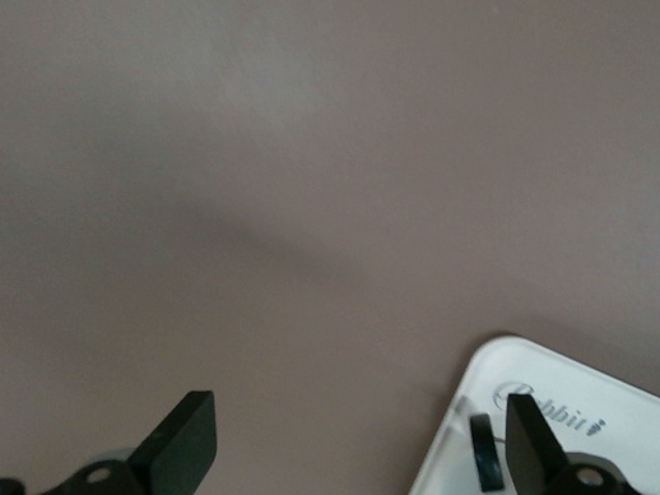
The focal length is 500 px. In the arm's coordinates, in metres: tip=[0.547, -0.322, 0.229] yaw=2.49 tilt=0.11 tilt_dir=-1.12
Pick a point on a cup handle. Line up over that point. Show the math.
Cup handle: at (488, 450)
Spot straight below the gripper: (408, 298)
Offset right in the picture ≈ 0.056 m
Offset up in the picture ≈ -0.090 m
Picture right, in the arm's axes = (cos(yaw), sin(yaw)) = (cos(2.49), sin(2.49)) = (-0.795, 0.606)
Picture up, in the arm's axes = (-sin(yaw), cos(yaw)) = (-0.606, -0.795)
Move = offset right × picture right + offset up × picture up = 0.056 × (-0.795, 0.606) + (-0.090) × (-0.606, -0.795) = (0.010, 0.105) m
Goal = tip + move = (0.547, -0.322) + (0.010, 0.105) = (0.557, -0.217) m
Distance to move = √(0.010² + 0.105²) = 0.105 m
Lined up already (within 0.02 m)? 0.105 ≥ 0.02, so no
